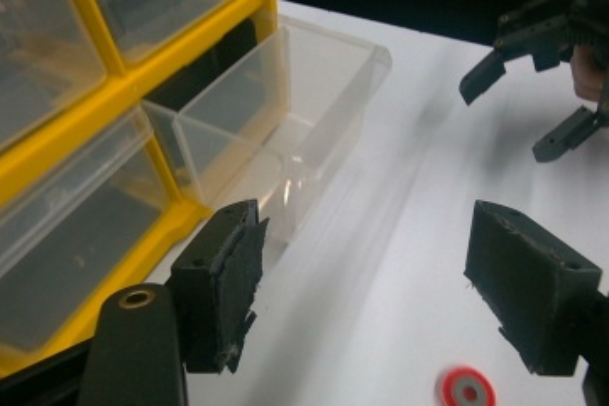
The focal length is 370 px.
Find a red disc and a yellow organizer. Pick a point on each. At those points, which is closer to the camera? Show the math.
Red disc: at (466, 389), depth ≈ 19.9 cm
Yellow organizer: at (26, 186), depth ≈ 14.6 cm
Comparison: 14.6 < 19.9
Answer: yellow organizer
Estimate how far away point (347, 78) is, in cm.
28.0
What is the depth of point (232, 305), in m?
0.079
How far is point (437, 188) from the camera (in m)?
0.298
